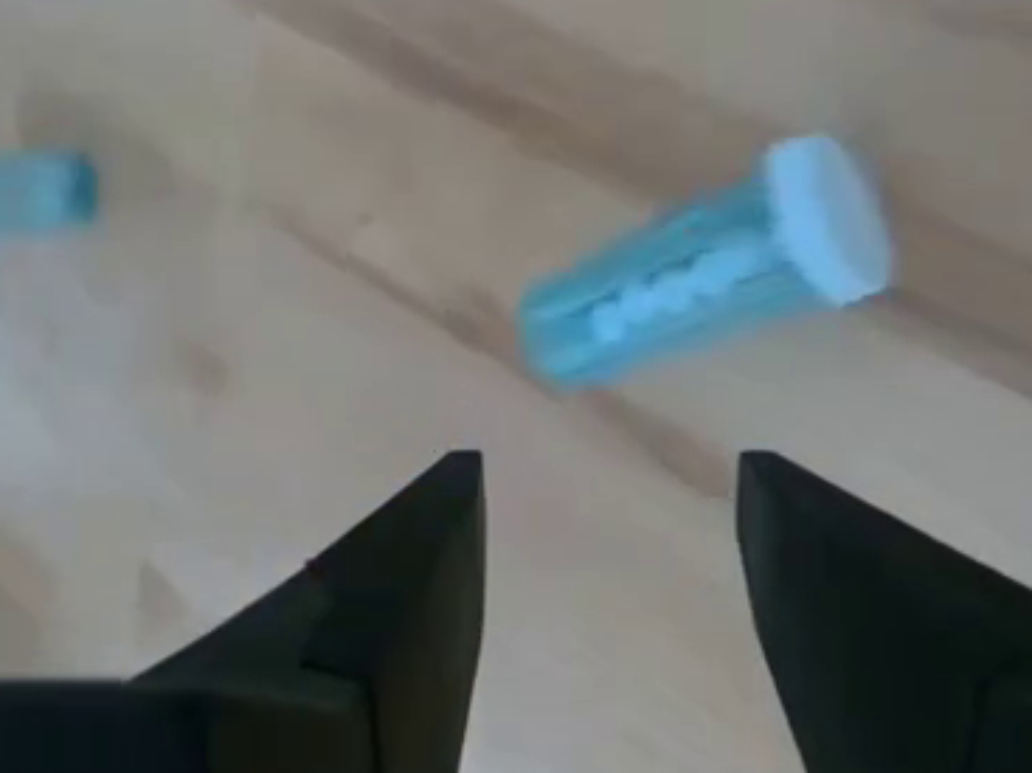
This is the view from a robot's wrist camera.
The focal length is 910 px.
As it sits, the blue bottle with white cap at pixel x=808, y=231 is 2.6 centimetres tall.
